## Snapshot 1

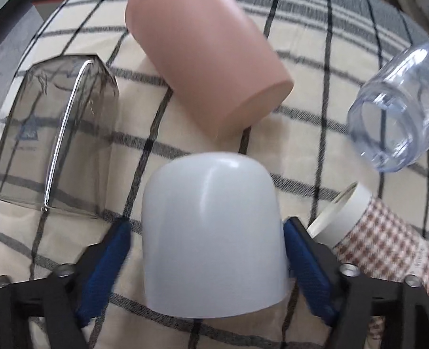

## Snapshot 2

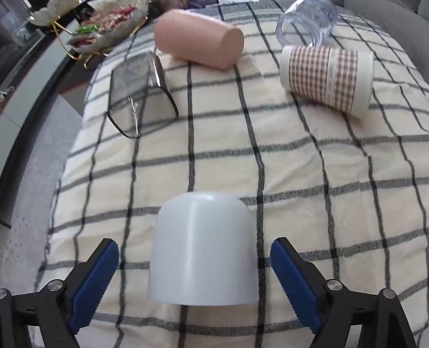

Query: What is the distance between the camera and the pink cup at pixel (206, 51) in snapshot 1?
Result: It's roughly 0.112 metres from the lens.
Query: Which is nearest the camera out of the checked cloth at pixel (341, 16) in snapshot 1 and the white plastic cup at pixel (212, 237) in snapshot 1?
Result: The white plastic cup, it seems.
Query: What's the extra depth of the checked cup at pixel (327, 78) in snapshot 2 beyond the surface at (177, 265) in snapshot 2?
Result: My estimate is 0.060 metres.
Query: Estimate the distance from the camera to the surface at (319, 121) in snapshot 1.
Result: Maybe 0.166 metres.
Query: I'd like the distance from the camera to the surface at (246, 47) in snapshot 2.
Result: 0.272 metres.
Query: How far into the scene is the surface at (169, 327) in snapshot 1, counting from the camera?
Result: Maybe 0.129 metres.
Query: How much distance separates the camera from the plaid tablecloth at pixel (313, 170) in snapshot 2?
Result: Looks like 0.175 metres.
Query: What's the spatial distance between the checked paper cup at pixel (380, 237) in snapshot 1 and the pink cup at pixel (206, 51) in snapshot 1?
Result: I'd say 0.125 metres.
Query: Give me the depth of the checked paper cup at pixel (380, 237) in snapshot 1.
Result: It's roughly 0.093 metres from the lens.
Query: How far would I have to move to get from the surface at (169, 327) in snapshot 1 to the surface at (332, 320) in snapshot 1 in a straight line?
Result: My estimate is 0.106 metres.
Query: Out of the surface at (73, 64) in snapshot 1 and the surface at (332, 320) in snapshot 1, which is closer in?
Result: The surface at (332, 320) in snapshot 1 is closer.
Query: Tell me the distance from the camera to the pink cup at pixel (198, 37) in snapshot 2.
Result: Its depth is about 0.221 metres.
